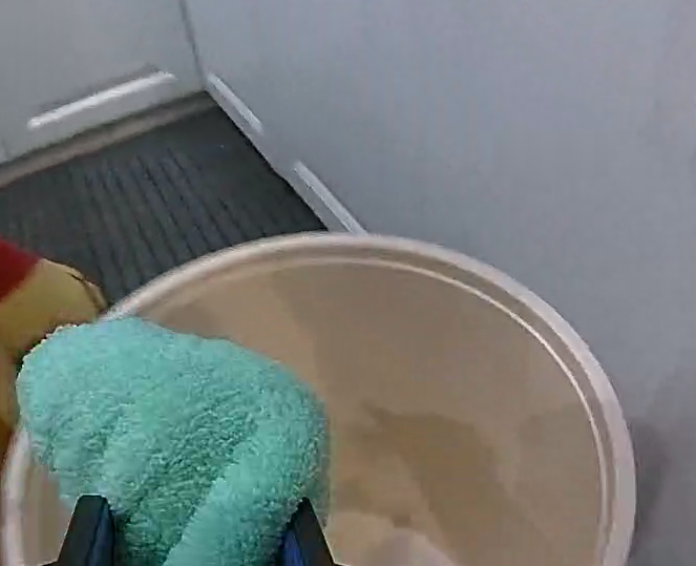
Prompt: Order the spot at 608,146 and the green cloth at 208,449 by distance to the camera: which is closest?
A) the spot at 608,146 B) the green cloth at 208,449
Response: B) the green cloth at 208,449

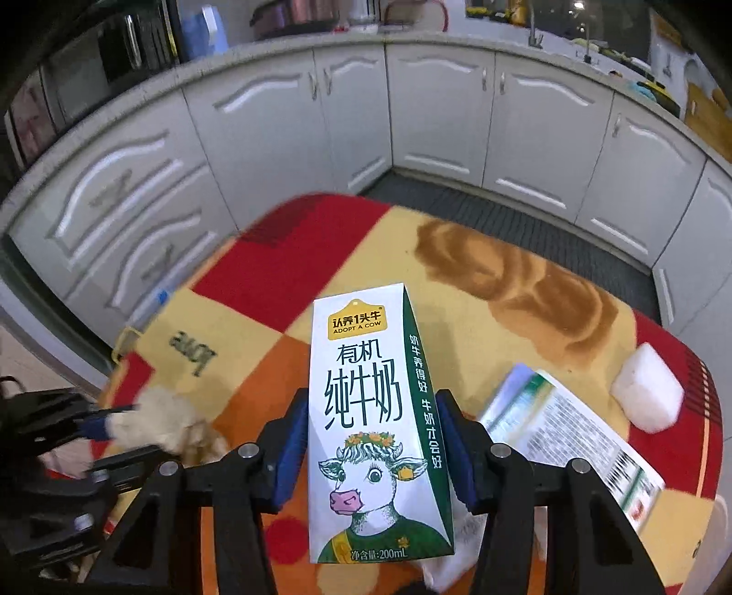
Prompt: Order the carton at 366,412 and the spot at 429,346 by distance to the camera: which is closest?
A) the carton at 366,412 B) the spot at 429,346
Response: A) the carton at 366,412

